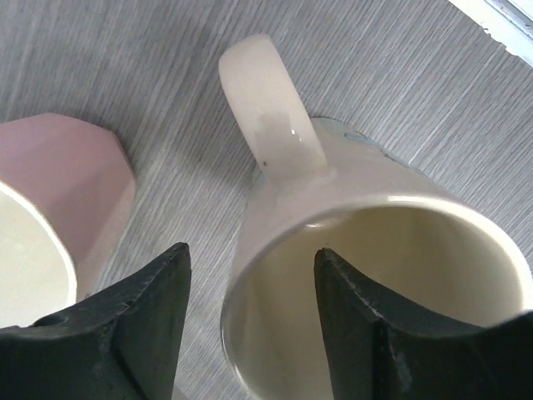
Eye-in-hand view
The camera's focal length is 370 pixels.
Which side edge of the image is the cream mug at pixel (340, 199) not nearer to than the cup, left or right?

Left.

Would the cream mug have to shift left in the image to move horizontally toward the cup?

Yes.

